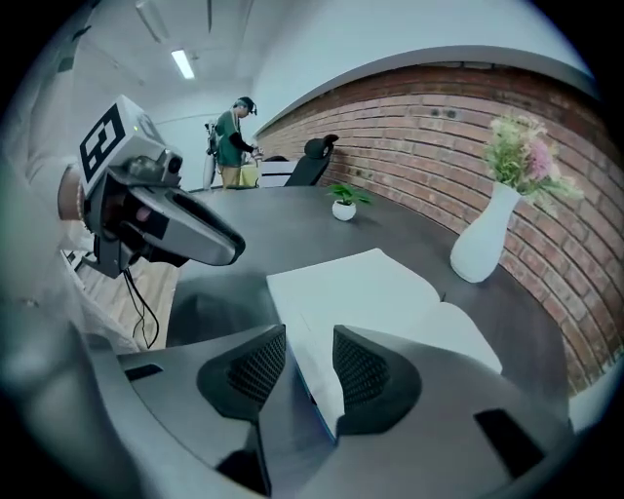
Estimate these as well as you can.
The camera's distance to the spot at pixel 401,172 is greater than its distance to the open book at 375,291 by 388 mm.
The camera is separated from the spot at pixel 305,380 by 102 mm.
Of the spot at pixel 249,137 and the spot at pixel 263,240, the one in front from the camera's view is the spot at pixel 263,240.
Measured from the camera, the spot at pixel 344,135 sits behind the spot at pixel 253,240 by 534 mm.
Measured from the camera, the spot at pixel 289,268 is 225 mm away.
